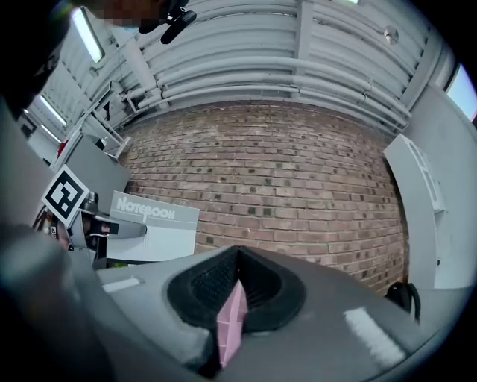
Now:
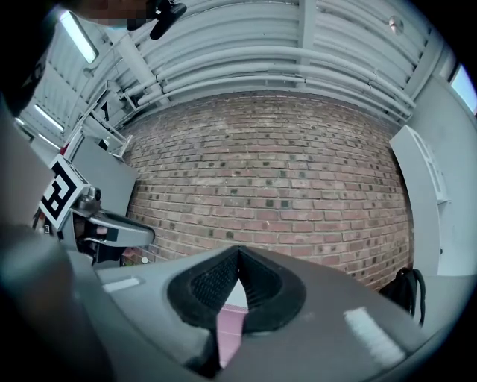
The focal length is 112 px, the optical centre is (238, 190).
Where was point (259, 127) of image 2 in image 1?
[249, 135]
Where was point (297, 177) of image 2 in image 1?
[281, 186]
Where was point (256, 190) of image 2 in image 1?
[240, 197]
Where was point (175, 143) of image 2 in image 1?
[168, 147]
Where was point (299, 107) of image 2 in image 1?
[292, 116]
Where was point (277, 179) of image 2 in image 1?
[261, 187]
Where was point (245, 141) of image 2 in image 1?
[234, 148]
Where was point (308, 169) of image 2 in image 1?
[294, 178]
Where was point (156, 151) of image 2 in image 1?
[151, 154]
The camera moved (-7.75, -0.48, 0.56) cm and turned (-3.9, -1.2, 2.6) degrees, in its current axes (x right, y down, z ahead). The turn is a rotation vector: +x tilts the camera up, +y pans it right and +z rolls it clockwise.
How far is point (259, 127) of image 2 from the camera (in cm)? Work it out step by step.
In image 1: (249, 135)
Lens distortion: too large to triangulate
Depth by eye ~ 75.8 cm
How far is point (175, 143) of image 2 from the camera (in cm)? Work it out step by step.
In image 1: (168, 147)
Lens distortion: too large to triangulate
Depth by eye ~ 84.3 cm
